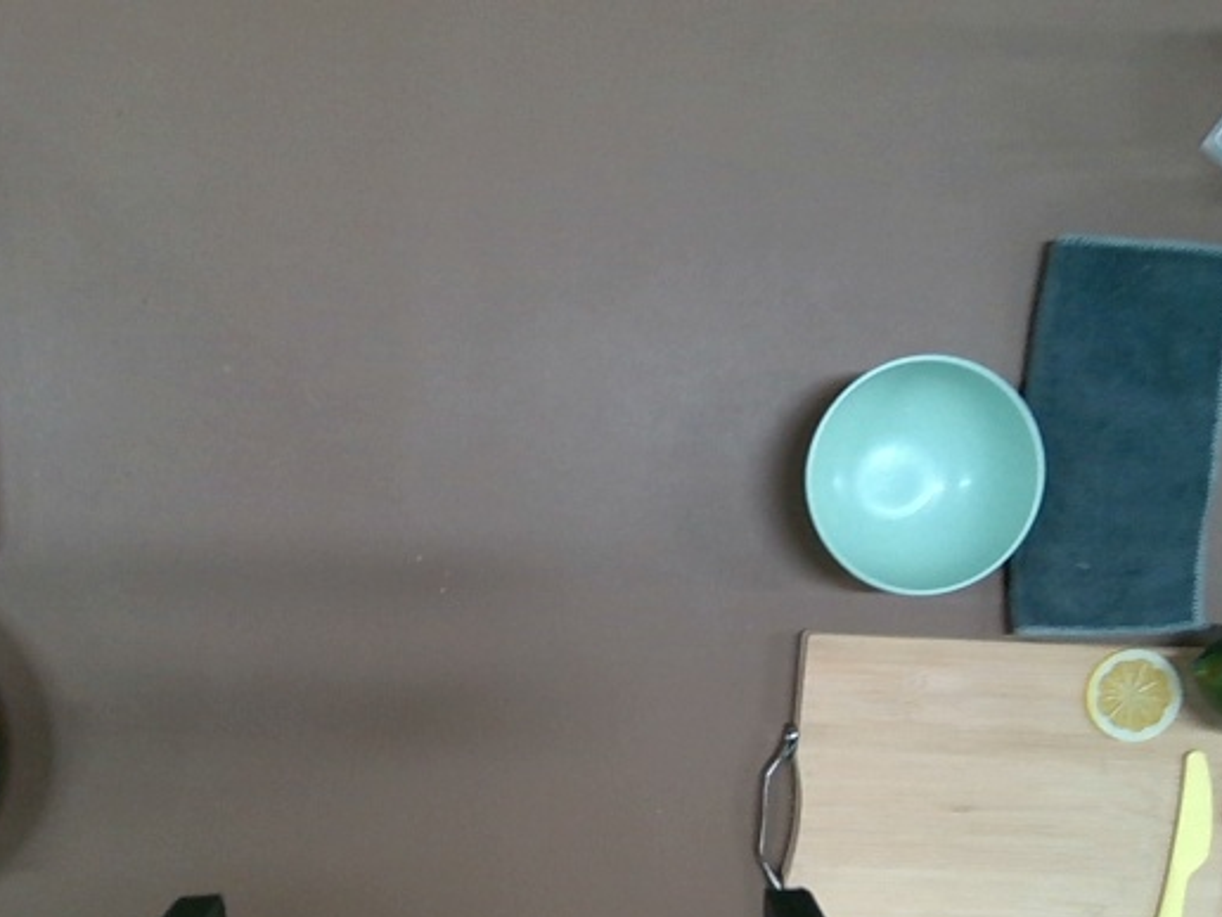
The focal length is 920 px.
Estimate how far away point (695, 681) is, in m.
0.574
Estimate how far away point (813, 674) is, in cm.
56.4
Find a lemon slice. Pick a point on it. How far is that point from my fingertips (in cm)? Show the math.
Where the fingertips would meet: pixel (499, 906), depth ≈ 16.4 cm
Lemon slice: pixel (1135, 685), depth ≈ 56.0 cm
Ahead = object depth - fingertip depth = 56.0 - 16.4 = 39.6 cm
Right of the fingertips ≈ 36.6 cm
Down from the fingertips ≈ 1.0 cm
Total distance = √(ahead² + right² + down²) = √(39.6² + 36.6² + 1.0²) = 53.9 cm
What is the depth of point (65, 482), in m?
0.563
